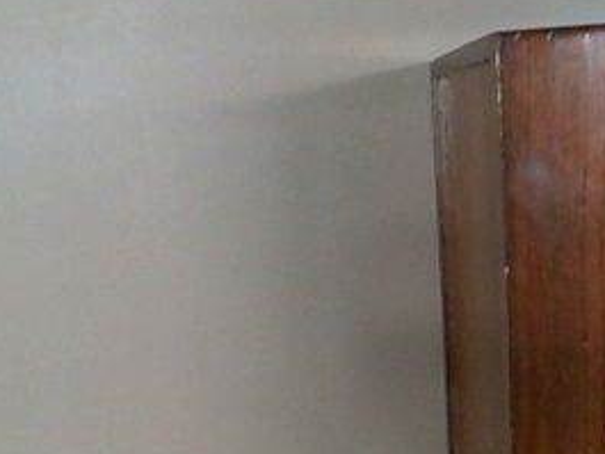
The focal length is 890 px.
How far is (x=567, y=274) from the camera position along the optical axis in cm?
42.8

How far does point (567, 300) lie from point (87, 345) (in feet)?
1.18

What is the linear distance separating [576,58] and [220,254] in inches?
11.96

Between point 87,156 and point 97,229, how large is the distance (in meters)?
0.05

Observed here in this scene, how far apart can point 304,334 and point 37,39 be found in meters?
0.28

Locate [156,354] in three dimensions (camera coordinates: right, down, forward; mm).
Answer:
(-108, 94, 644)

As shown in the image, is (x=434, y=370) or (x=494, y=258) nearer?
(x=494, y=258)

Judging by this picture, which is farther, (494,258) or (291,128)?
(291,128)

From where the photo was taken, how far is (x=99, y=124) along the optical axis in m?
0.63

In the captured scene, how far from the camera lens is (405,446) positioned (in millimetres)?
652

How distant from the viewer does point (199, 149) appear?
62.8 cm

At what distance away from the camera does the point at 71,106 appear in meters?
0.62

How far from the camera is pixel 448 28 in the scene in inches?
24.40

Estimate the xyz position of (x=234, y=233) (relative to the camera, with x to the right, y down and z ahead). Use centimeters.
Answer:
(-5.0, 0.5, 63.5)

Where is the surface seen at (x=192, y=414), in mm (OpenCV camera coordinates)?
(-82, 138, 649)

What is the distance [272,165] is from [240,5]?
4.47 inches

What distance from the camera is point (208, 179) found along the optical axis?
2.069 feet

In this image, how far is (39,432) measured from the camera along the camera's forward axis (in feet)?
2.13

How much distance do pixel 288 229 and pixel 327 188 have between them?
4.0cm

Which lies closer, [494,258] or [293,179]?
[494,258]

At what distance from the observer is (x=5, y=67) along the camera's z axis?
0.62 metres
